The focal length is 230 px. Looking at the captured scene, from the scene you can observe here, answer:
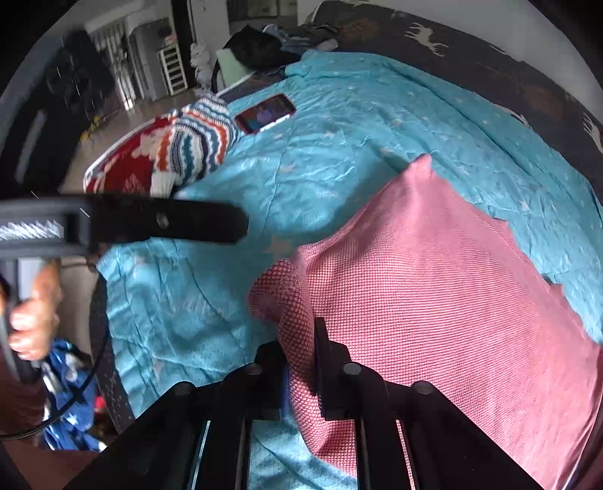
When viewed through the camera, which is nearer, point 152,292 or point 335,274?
point 335,274

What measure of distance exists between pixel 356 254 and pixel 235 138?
0.463 m

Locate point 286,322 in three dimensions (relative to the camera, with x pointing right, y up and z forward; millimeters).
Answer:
(-7, -25, 98)

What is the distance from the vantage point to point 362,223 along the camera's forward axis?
0.158 metres

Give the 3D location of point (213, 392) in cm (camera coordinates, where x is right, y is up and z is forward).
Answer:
(-3.2, -4.6, 7.0)

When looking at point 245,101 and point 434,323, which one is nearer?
point 434,323

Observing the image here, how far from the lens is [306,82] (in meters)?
0.700

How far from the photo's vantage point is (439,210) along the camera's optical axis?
0.562 feet

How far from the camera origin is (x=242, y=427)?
51 mm

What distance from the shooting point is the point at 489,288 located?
13.3 cm

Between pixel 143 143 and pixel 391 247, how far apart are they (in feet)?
1.599

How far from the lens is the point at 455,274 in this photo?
0.138 meters

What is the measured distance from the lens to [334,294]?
0.128 meters

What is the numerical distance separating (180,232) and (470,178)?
0.345 metres

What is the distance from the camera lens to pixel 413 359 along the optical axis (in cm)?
11.0

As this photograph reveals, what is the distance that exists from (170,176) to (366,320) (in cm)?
37.0

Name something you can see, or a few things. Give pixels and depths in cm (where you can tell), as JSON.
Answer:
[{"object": "phone", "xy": [266, 113], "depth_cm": 52.3}, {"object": "striped knit garment", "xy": [196, 143], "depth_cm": 36.3}, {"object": "dark headboard", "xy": [490, 57]}]

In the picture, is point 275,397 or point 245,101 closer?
point 275,397
